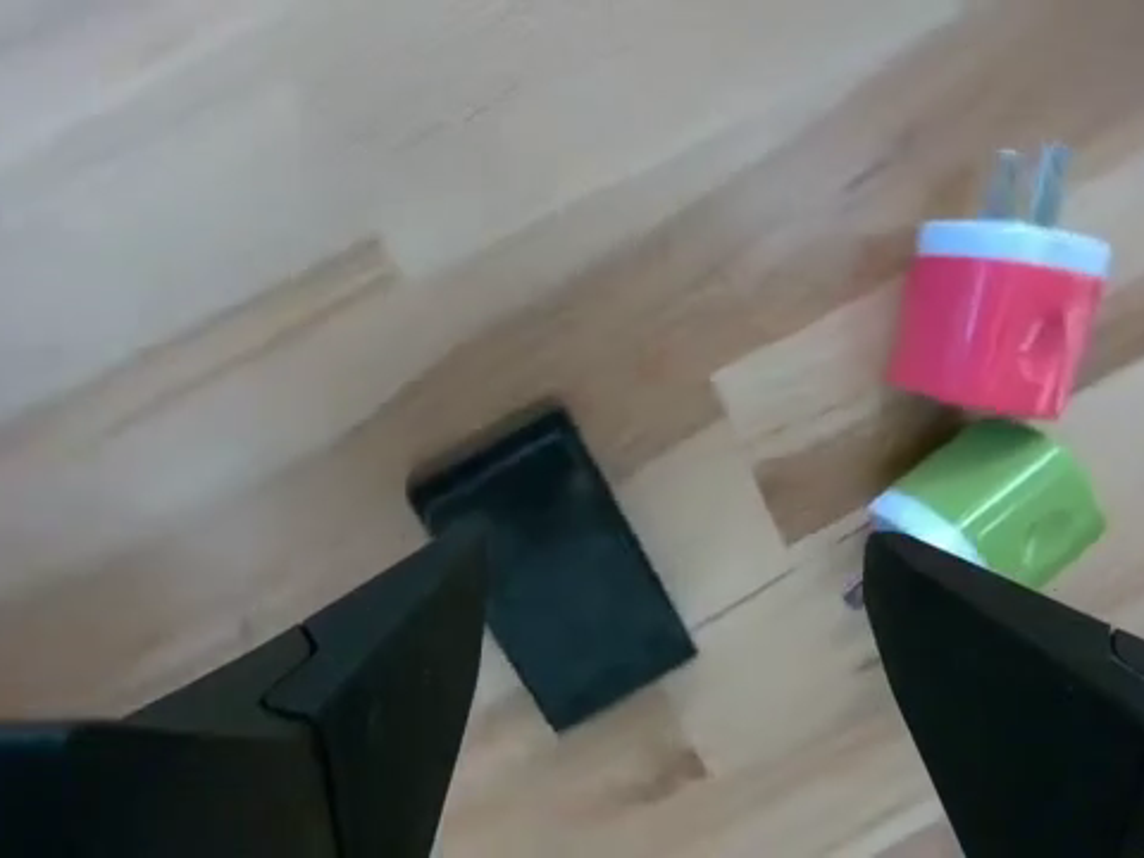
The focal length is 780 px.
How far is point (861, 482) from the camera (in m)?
0.186
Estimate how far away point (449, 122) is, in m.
0.156
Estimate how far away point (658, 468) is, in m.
0.177
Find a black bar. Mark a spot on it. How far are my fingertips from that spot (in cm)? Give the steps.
Where the fingertips would meet: at (672, 570), depth ≈ 11.0 cm
Black bar: at (558, 585), depth ≈ 16.3 cm
Ahead = object depth - fingertip depth = 16.3 - 11.0 = 5.3 cm
Right of the fingertips ≈ -1.9 cm
Down from the fingertips ≈ 1.3 cm
Distance = sqrt(ahead^2 + right^2 + down^2) = sqrt(5.3^2 + (-1.9)^2 + 1.3^2) = 5.8 cm
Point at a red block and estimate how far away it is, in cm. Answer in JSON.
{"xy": [997, 315], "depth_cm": 15.1}
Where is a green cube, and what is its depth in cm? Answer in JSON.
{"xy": [997, 504], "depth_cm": 15.8}
